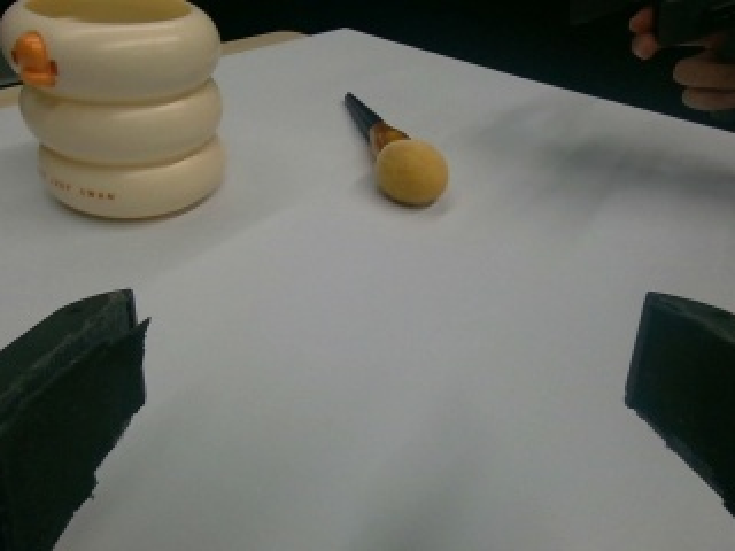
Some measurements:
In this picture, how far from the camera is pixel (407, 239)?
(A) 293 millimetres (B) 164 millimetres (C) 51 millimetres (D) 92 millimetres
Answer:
A
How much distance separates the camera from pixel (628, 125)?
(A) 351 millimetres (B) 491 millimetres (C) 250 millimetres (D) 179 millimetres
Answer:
B
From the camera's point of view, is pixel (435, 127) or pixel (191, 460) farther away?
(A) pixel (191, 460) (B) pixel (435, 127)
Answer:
B
